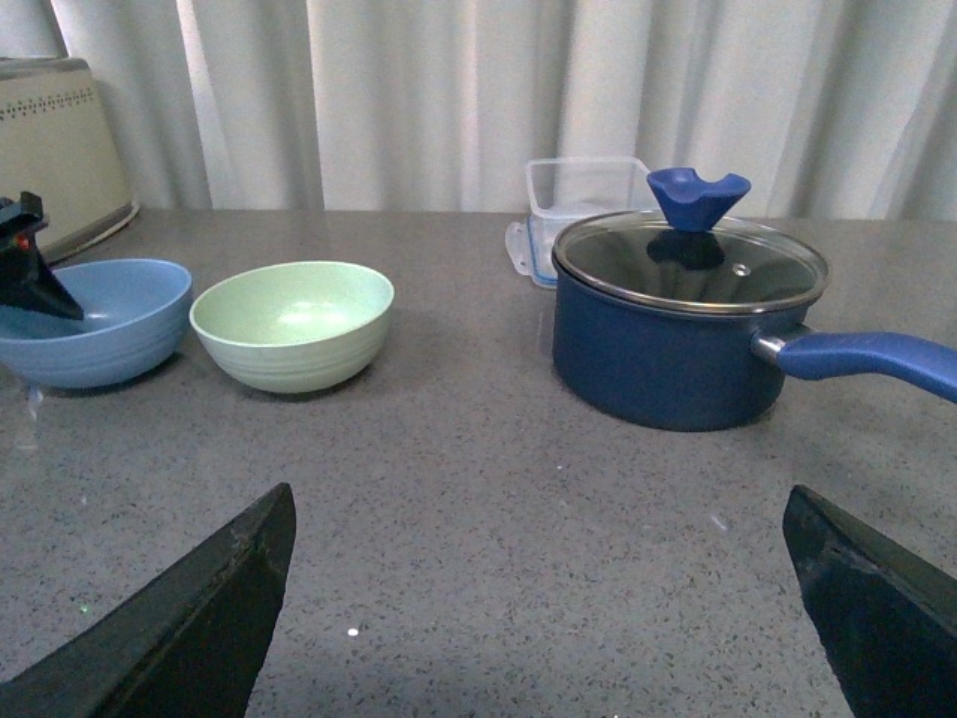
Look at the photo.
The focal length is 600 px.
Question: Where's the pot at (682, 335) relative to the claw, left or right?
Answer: Right.

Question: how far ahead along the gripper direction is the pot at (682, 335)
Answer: Approximately 217 mm.

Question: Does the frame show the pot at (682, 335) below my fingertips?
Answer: No.

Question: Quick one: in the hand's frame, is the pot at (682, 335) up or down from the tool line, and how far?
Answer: Down by 80 mm.

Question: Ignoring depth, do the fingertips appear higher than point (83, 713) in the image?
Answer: Yes.

